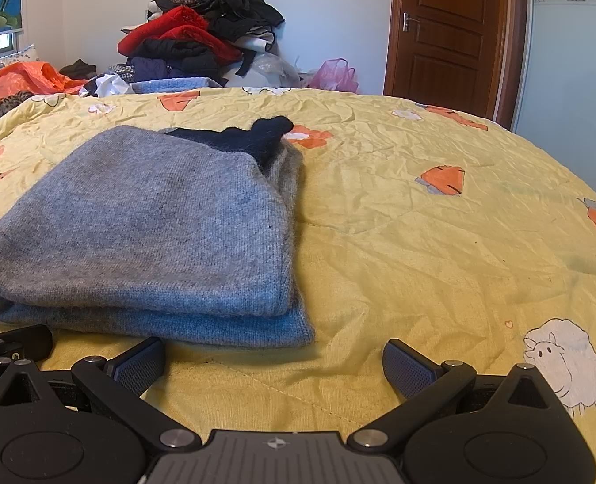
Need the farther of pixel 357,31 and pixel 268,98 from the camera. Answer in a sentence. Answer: That's pixel 357,31.
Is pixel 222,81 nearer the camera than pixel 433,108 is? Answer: No.
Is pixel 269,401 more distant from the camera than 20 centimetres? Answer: No.
